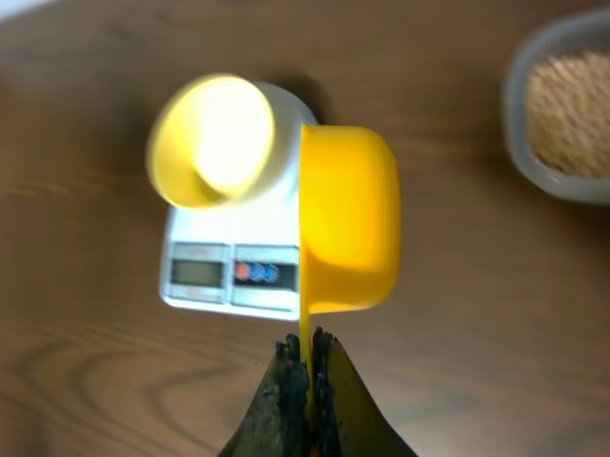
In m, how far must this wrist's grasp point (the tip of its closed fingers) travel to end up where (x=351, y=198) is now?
0.044

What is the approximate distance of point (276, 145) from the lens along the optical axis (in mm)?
325

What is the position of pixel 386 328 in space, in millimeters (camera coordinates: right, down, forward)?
(65, 79, 328)

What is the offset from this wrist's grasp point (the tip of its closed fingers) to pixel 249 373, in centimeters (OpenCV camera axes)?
(-4.7, 9.4, 26.9)

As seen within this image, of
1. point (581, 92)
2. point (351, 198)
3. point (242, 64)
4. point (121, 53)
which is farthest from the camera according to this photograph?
point (121, 53)

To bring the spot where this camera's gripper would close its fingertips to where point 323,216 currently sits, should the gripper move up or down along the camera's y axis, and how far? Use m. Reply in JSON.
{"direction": "up", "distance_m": 0.037}

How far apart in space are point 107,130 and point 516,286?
0.498 metres

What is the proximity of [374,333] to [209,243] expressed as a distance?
0.172 metres

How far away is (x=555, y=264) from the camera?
11.54 inches

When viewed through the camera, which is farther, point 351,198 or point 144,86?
point 144,86

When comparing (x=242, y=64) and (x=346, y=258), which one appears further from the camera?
(x=242, y=64)

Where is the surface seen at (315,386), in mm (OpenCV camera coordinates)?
(2, 30, 78)

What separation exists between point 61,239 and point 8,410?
20.7cm

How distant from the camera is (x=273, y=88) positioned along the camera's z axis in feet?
1.271

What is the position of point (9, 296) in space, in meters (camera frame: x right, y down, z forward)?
(-0.382, 0.088, 0.522)

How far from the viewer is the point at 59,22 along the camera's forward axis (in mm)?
643

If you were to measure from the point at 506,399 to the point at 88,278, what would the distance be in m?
0.437

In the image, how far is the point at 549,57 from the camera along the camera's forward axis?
0.892ft

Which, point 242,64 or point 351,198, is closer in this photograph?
point 351,198

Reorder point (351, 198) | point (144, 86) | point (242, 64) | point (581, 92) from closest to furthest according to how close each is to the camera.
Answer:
1. point (351, 198)
2. point (581, 92)
3. point (242, 64)
4. point (144, 86)

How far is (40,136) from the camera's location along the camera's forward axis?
0.584 meters

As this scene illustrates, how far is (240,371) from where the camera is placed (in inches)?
14.49

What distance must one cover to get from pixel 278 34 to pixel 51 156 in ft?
1.178

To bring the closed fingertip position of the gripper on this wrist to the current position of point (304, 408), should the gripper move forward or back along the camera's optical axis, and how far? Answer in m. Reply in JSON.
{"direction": "back", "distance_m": 0.024}

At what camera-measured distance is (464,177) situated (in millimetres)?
334

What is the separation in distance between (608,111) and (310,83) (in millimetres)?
254

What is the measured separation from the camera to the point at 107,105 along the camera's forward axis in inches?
21.26
